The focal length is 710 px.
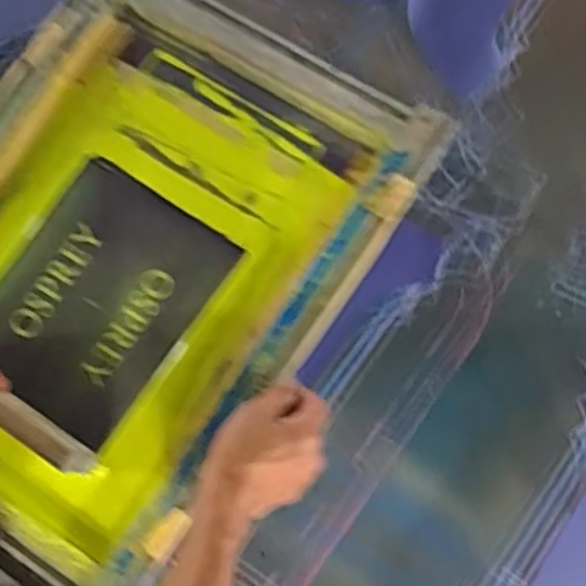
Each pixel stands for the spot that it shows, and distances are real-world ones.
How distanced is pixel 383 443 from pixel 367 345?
0.102 metres

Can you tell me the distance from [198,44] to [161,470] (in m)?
0.407

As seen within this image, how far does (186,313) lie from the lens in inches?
26.70

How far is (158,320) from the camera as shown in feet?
2.213

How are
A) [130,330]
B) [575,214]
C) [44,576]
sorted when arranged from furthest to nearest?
[575,214], [130,330], [44,576]

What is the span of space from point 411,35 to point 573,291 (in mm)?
325

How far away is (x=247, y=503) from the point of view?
0.532 m

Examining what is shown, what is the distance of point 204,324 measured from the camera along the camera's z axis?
0.665m

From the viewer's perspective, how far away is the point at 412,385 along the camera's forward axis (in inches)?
29.28

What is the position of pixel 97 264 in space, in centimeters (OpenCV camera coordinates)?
(-19.1, -2.6, 67.7)

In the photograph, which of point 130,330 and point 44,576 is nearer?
point 44,576

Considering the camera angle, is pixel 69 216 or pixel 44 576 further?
pixel 69 216

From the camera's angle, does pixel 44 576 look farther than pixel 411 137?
No

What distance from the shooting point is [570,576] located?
70.4cm

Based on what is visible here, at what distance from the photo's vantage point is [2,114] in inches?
27.02

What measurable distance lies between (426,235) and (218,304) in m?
0.247

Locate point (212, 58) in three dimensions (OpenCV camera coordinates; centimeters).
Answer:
(-8.3, -21.7, 72.0)

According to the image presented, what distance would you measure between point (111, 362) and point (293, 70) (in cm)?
31.9

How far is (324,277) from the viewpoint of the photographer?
656 mm

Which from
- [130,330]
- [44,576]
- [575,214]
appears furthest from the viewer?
[575,214]

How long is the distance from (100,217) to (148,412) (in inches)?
7.70

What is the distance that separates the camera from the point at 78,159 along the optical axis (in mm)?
694

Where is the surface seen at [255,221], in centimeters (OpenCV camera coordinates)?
(-4.0, -6.4, 69.8)
